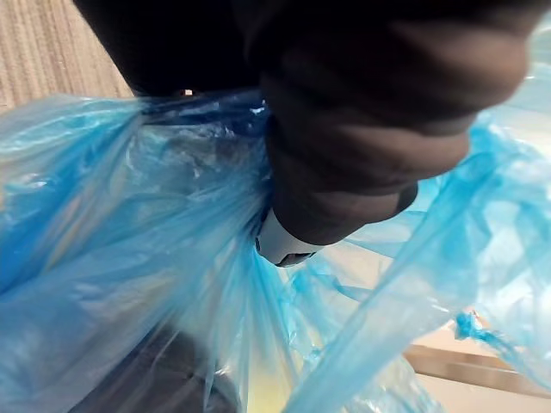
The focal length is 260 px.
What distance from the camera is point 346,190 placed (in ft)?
0.27

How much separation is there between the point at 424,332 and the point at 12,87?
73.7 cm

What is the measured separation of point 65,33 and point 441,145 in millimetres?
776

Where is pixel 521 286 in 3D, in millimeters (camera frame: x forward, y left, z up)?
(156, -144, -44)

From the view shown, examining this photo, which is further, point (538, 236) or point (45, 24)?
point (45, 24)

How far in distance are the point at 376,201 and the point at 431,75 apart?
0.04 meters

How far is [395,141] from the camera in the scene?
2.45 inches

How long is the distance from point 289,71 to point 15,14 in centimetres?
74.8

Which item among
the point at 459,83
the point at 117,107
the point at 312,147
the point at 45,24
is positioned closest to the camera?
the point at 459,83

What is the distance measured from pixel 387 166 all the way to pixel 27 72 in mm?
718

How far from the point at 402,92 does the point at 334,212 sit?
0.139 feet

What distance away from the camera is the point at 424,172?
0.228ft

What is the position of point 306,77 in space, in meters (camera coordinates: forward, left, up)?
(0.060, -0.006, 0.032)

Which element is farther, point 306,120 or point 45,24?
point 45,24

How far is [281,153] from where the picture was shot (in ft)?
0.27

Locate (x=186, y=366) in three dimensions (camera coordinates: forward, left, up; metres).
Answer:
(0.143, 0.052, -0.083)

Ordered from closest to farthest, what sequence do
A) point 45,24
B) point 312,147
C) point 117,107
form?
1. point 312,147
2. point 117,107
3. point 45,24

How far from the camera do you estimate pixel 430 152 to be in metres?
0.07

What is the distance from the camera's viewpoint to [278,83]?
66 millimetres

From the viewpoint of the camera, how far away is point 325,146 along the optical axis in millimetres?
69

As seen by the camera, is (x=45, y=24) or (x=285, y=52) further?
(x=45, y=24)

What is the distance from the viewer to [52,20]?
526mm

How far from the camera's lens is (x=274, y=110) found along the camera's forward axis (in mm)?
74
